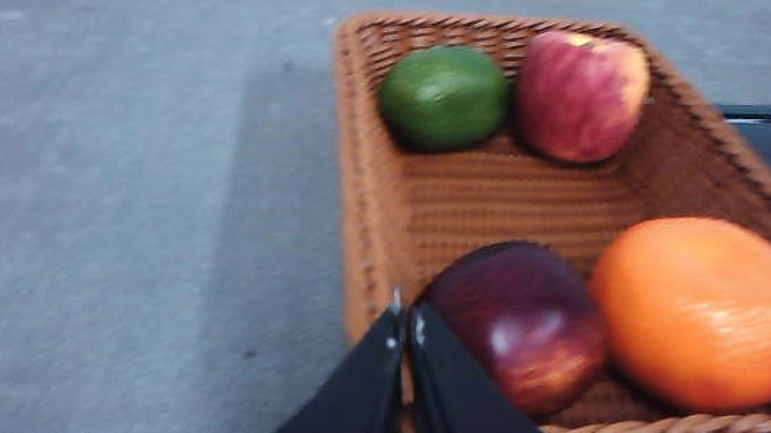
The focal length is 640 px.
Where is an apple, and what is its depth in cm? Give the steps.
Position in the image: (581, 97)
Edges: (569, 162), (591, 35)
Apparent span = √((591 - 569)² + (162 - 35)²) = 129 px
True span ≈ 7.2 cm
Distance from the camera = focal length · true span / apparent span = 640 · 7.2 / 129 = 35.7 cm
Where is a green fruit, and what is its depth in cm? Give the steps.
Position in the image: (445, 97)
Edges: (379, 98), (509, 98)
Apparent span = 509 - 379 = 130 px
True span ≈ 7.5 cm
Distance from the camera = focal length · true span / apparent span = 640 · 7.5 / 130 = 36.9 cm
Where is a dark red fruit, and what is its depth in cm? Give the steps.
Position in the image: (522, 321)
Edges: (468, 253), (588, 387)
Apparent span = √((588 - 468)² + (387 - 253)²) = 180 px
True span ≈ 5.9 cm
Distance from the camera = focal length · true span / apparent span = 640 · 5.9 / 180 = 21.0 cm
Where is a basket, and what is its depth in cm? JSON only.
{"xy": [508, 209], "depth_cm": 33.8}
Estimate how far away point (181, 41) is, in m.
0.478
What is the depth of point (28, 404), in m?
0.237
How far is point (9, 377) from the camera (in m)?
0.245
